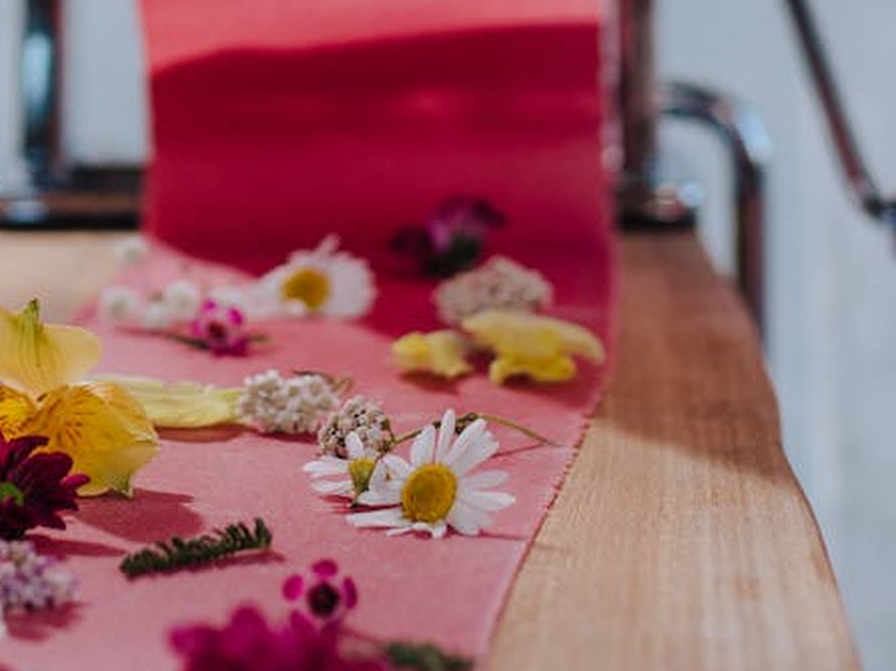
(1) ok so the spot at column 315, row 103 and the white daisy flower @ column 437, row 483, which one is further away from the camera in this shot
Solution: The spot at column 315, row 103, I'd say.
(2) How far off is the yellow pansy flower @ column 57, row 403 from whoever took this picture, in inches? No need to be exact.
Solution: Its depth is about 33 in.
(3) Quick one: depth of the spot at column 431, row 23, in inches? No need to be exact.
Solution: The depth is 48 in.
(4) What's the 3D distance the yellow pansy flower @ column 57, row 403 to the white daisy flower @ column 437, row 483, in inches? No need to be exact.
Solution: roughly 4 in
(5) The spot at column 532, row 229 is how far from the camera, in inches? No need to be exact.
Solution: Close to 47 in.
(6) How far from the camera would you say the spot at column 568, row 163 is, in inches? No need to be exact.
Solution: Somewhere near 47 in.
